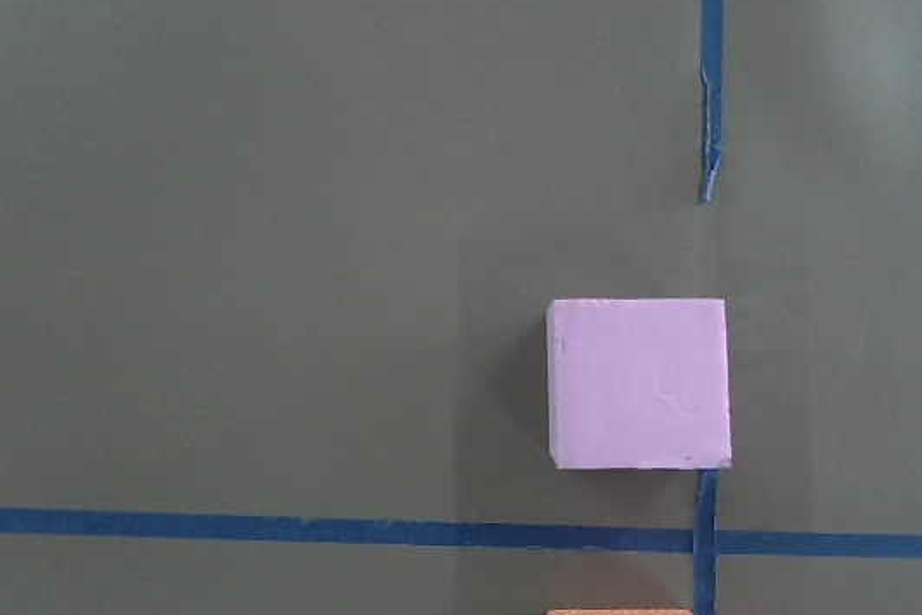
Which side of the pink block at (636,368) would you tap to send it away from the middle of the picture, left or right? left
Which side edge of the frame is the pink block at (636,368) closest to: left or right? right
